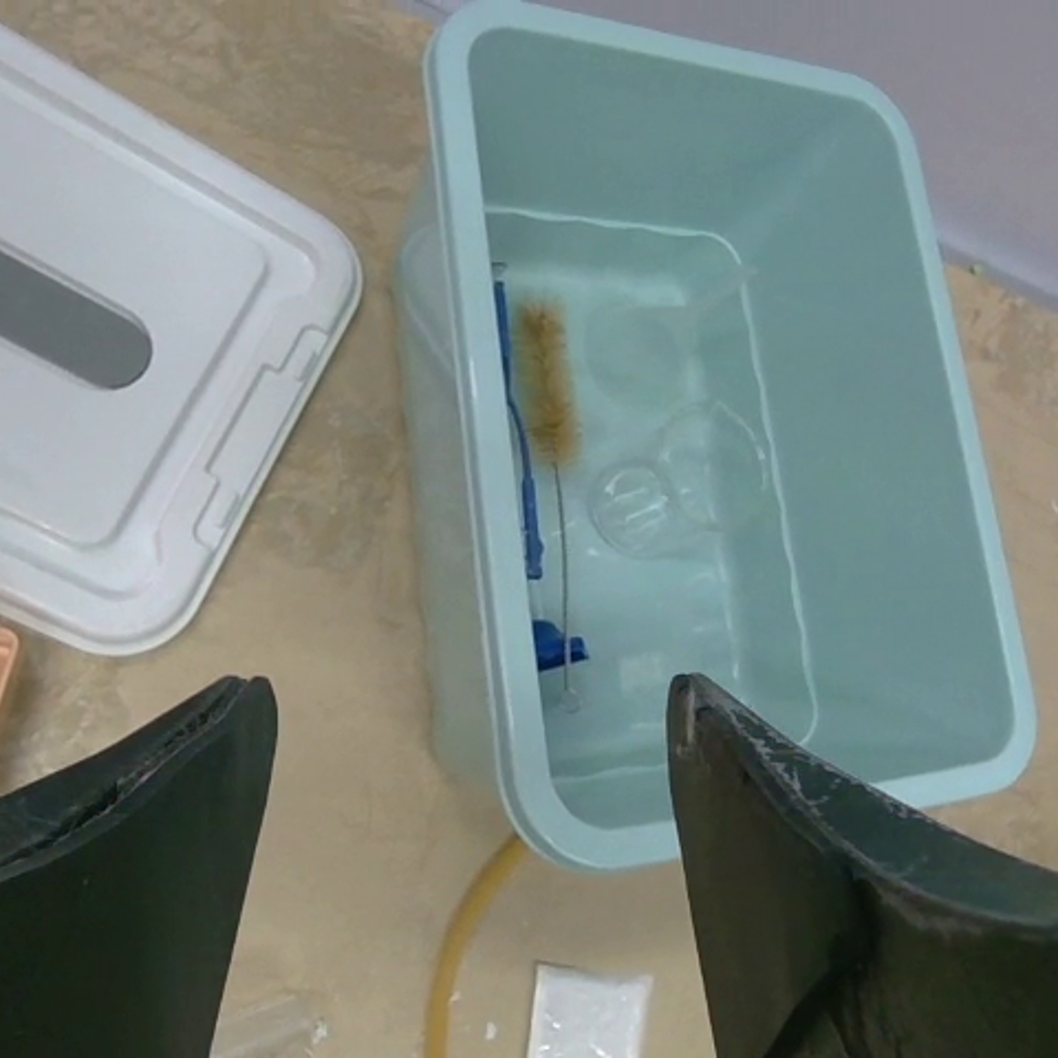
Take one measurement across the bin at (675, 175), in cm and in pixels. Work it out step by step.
Real size: about 22.5 cm
Edge pixels: (413, 462), (958, 354)
Size in pixels = sqrt((958 - 413)^2 + (462 - 354)^2) = 556 px
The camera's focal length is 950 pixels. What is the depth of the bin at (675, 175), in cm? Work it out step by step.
Distance from the camera = focal length * real size / size in pixels = 950 * 22.5 / 556 = 38.4 cm
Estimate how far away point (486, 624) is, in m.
0.28
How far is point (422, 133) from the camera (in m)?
0.47
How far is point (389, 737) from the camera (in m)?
0.40
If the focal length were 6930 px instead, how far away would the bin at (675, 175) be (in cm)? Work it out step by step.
Distance from the camera = focal length * real size / size in pixels = 6930 * 22.5 / 556 = 280.4 cm
